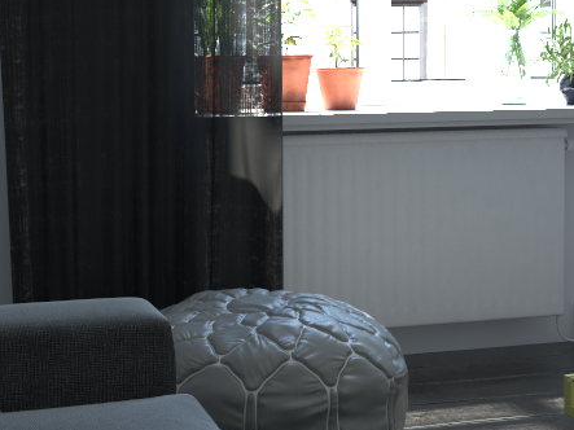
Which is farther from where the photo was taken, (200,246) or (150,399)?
(200,246)

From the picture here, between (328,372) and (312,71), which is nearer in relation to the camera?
(328,372)

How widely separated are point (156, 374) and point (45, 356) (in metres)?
0.19

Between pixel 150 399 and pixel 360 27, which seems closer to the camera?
pixel 150 399

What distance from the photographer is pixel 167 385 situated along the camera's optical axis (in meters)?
1.97

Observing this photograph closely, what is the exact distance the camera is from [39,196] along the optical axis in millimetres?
2992

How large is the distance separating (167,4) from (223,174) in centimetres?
50

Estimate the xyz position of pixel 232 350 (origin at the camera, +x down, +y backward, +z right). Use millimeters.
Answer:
(281, -2420, -116)

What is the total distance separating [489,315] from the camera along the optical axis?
3.68 m

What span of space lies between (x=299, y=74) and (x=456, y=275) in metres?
0.78

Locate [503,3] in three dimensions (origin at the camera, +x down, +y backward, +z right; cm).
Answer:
(-71, -386, 72)

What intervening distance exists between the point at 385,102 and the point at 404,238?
2.05ft

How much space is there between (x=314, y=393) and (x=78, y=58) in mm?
1133

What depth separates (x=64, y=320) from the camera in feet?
6.31

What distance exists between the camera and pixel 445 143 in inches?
140

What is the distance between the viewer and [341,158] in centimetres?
344

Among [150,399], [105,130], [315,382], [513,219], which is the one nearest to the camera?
[150,399]

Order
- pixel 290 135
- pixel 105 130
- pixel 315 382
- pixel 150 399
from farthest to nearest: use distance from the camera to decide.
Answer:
1. pixel 290 135
2. pixel 105 130
3. pixel 315 382
4. pixel 150 399

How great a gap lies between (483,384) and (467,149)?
711 millimetres

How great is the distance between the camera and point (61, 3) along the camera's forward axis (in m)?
2.90

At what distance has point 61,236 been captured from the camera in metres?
2.97

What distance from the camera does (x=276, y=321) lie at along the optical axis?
2495 mm

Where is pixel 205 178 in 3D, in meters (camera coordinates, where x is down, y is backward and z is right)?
(-0.10, -3.11, -0.22)
